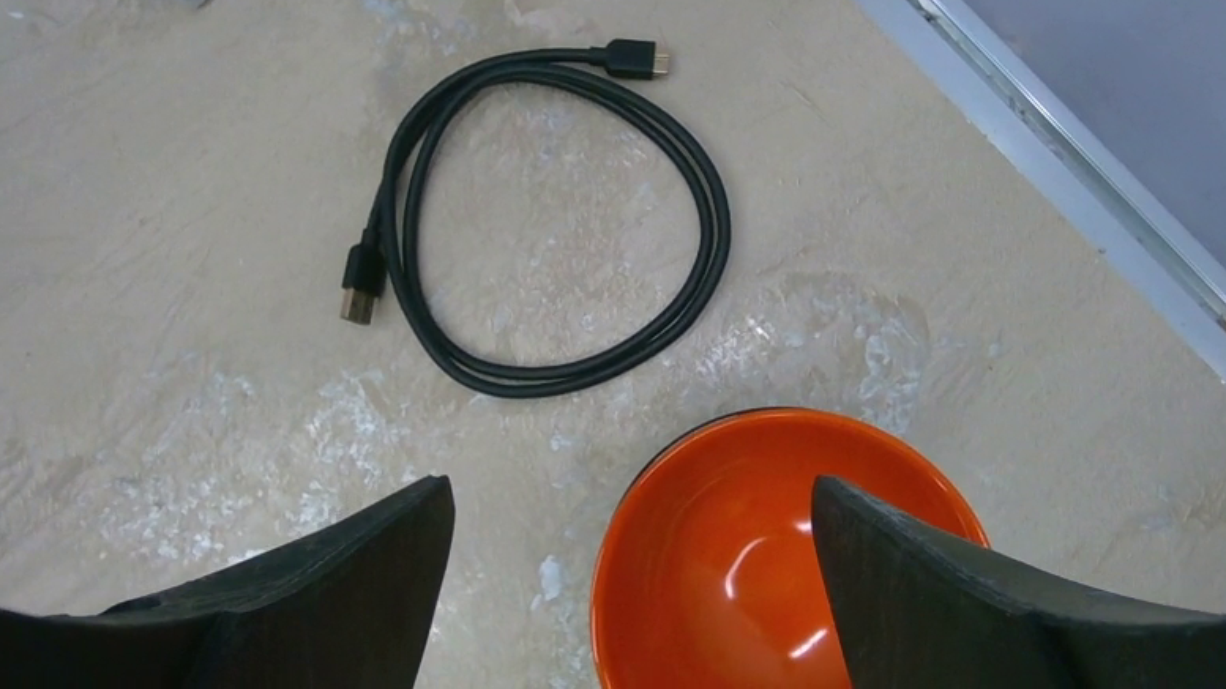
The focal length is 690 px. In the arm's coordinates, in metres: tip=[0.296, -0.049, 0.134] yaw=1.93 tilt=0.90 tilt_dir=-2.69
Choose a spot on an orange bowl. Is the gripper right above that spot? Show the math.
Orange bowl: at (709, 601)
Going straight down, the gripper lands at: (648, 474)
Offset right in the image ≈ 0.016 m
Offset up in the image ≈ -0.039 m
Image right, in the arm's axes = (cos(yaw), sin(yaw)) = (cos(1.93), sin(1.93)) = (-0.352, 0.936)
Image up, in the arm's axes = (-sin(yaw), cos(yaw)) = (-0.936, -0.352)
Move = offset right × image right + offset up × image up = 0.016 × (-0.352, 0.936) + (-0.039) × (-0.936, -0.352) = (0.031, 0.029) m
Goal = tip + move = (0.296, -0.049) + (0.031, 0.029) = (0.327, -0.020) m
Distance to move = √(0.031² + 0.029²) = 0.042 m
Lined up (within 0.02 m)? 0.042 ≥ 0.02, so no
